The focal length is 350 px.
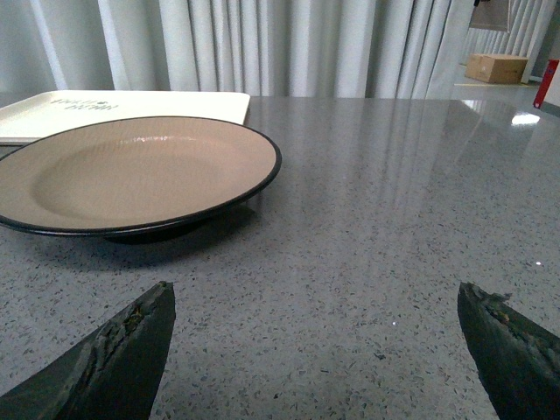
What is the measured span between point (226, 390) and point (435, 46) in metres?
0.712

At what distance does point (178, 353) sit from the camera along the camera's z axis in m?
0.178

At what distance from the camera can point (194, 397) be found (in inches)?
6.22

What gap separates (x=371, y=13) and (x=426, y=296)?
0.576 metres

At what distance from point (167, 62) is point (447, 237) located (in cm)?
61.4

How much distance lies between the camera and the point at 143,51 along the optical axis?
65.5cm

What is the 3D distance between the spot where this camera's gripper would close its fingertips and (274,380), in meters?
0.088

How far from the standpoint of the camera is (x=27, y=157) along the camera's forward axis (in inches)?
11.14

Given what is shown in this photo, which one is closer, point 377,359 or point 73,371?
point 73,371

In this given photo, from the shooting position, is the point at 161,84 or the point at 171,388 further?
the point at 161,84

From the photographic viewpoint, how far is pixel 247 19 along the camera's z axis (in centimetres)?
62.0

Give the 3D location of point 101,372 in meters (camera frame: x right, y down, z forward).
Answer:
(-0.035, 0.031, 0.068)

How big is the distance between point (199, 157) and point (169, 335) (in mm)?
260

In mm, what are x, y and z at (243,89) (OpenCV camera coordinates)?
(-74, -252, 702)

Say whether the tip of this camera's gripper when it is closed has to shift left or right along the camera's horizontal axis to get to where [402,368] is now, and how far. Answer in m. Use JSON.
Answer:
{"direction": "right", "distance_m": 0.053}

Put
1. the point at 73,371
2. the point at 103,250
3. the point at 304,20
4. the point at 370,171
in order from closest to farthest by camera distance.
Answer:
the point at 73,371 → the point at 103,250 → the point at 370,171 → the point at 304,20

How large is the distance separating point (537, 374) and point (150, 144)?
0.353m

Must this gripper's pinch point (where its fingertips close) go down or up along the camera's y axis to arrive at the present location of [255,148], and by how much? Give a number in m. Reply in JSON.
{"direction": "up", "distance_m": 0.082}

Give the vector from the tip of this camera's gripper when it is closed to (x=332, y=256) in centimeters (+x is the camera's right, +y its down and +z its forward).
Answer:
(2.9, 0.8, 15.0)

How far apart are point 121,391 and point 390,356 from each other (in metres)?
0.143

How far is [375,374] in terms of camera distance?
0.169 meters

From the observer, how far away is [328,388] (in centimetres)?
16.3

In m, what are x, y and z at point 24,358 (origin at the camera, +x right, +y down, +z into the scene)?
(-0.129, 0.073, 0.174)

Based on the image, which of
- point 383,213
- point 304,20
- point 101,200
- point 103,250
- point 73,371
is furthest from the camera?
point 304,20

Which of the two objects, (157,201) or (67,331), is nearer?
(67,331)

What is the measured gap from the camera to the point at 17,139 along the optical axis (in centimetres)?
43.7

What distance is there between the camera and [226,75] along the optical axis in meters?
0.678
